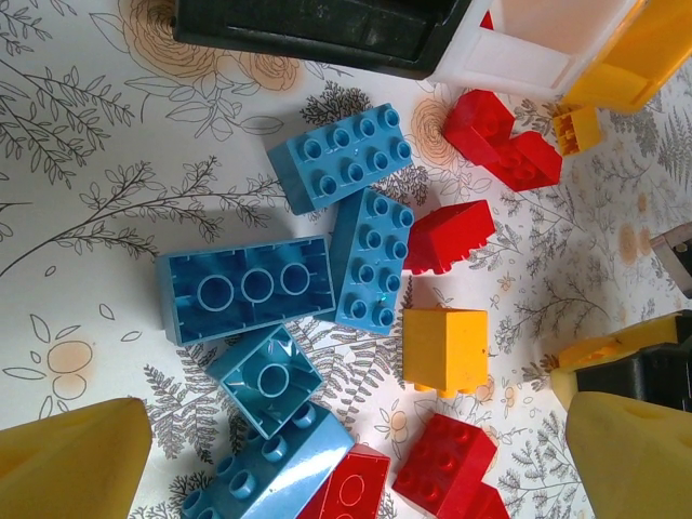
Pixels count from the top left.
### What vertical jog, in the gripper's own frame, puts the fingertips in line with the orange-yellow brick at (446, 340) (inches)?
2.0 down

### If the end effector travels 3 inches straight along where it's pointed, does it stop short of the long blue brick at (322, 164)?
yes

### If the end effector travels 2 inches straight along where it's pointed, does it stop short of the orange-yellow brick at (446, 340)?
yes

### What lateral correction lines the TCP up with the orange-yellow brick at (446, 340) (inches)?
1.7 to the right

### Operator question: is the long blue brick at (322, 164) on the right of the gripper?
no

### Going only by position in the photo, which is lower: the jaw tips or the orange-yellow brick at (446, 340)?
the jaw tips

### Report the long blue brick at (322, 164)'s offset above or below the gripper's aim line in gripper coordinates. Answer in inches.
1.2 up

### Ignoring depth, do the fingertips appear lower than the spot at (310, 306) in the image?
yes

